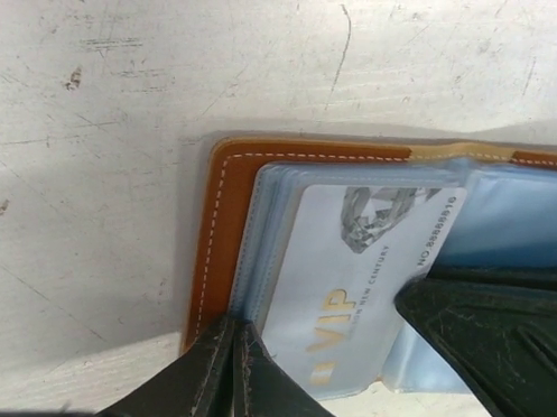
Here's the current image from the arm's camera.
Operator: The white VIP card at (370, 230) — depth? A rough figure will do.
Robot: The camera is 5 in from the white VIP card.
